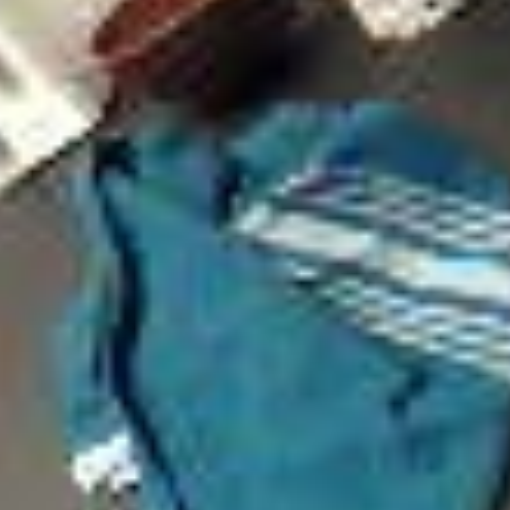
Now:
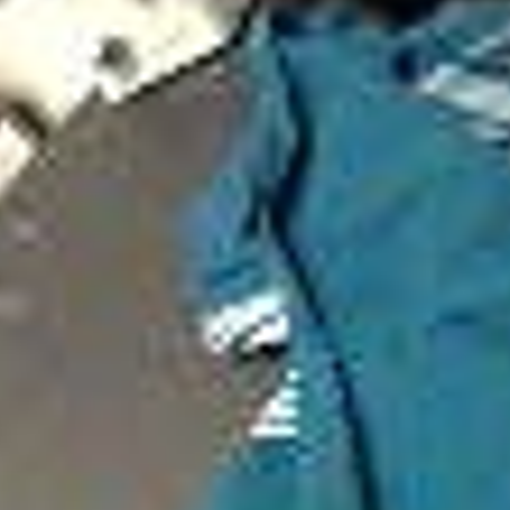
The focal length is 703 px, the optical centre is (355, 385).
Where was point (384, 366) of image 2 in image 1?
out of view
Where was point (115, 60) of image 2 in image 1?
out of view
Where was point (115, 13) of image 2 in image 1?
out of view
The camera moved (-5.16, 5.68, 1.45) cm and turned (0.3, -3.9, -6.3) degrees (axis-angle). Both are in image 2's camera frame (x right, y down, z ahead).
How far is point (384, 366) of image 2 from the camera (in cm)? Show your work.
Same point in image 1: out of view, so can't triangulate
Depth by eye ≈ 27.8 cm
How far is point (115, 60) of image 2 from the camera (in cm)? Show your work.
Same point in image 1: out of view, so can't triangulate
Depth by eye ≈ 63.8 cm
